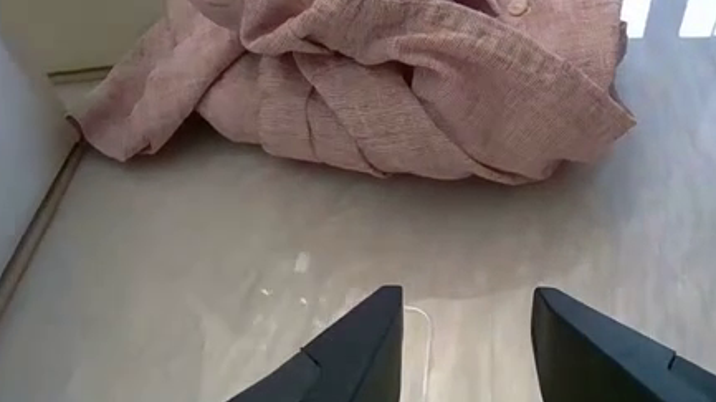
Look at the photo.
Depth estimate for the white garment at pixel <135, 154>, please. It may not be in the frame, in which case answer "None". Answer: None
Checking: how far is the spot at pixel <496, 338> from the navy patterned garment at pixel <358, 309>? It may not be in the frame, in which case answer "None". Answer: None
